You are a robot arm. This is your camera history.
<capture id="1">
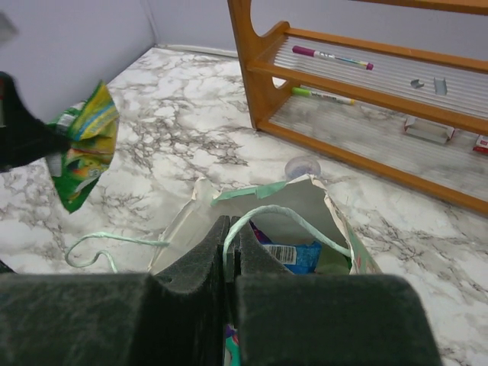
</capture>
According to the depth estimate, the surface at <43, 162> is 704mm from the camera.
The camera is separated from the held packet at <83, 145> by 400mm.
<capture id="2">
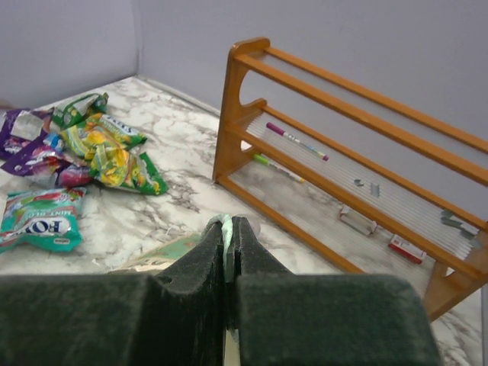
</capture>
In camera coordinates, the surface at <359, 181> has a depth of 526mm.
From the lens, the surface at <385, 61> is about 625mm away.
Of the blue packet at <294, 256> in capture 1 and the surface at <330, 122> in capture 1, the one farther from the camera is the surface at <330, 122> in capture 1.
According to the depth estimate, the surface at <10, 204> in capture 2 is 512mm from the camera.
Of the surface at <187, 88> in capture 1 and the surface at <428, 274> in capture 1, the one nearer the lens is the surface at <428, 274> in capture 1.
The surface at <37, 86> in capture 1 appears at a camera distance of 746mm.
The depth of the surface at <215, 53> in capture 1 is 880mm.
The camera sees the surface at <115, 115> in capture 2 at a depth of 816mm.
